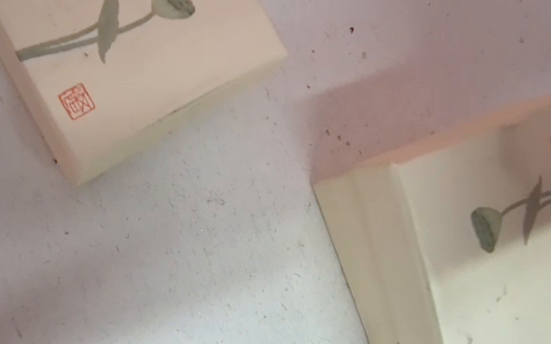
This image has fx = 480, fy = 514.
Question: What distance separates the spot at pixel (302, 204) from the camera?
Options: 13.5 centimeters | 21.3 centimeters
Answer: 21.3 centimeters

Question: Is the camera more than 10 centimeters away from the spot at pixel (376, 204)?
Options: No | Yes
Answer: Yes

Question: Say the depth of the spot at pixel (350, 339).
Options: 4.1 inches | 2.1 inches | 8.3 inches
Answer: 8.3 inches

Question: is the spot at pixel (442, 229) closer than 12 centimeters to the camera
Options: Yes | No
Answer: No

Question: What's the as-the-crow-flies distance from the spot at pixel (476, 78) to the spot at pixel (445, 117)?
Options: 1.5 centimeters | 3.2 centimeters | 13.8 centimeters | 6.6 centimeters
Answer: 3.2 centimeters

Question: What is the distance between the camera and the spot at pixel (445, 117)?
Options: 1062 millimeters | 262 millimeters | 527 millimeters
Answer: 262 millimeters

